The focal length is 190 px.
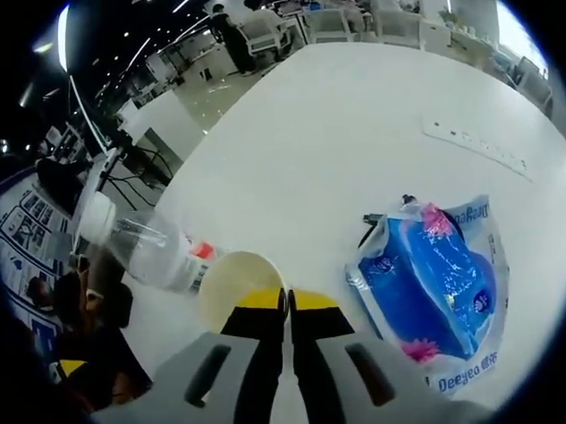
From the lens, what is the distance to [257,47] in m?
1.752

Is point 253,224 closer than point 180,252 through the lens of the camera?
No

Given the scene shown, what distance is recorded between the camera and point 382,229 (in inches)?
5.29

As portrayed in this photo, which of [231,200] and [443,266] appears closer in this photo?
[443,266]

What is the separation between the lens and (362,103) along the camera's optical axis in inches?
11.41

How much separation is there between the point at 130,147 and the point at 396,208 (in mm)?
686

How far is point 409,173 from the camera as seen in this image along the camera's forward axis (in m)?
0.200

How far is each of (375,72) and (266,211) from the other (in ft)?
1.438

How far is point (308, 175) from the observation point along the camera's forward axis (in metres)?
0.251

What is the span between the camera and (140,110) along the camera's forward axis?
57.99 inches

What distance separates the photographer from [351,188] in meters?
0.221

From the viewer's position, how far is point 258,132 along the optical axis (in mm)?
336

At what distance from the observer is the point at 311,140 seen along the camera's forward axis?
11.04 inches

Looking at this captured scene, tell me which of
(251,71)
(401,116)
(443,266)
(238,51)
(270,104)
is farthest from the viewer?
(251,71)

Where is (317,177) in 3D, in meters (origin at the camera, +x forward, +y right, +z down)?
(0.244, 0.046, -0.046)

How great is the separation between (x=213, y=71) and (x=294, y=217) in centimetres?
492.1

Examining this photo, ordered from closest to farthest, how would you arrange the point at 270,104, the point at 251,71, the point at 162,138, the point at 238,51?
the point at 270,104 < the point at 162,138 < the point at 238,51 < the point at 251,71

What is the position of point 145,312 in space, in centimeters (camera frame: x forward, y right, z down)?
(23.1, -24.2, 17.8)

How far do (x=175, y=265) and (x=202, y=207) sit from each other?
186 mm

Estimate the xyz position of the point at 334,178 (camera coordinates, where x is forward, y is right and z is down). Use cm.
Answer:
(23.5, 6.7, -4.3)

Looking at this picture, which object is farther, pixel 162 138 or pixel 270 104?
pixel 162 138

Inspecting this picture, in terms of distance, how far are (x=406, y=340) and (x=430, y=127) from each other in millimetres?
306
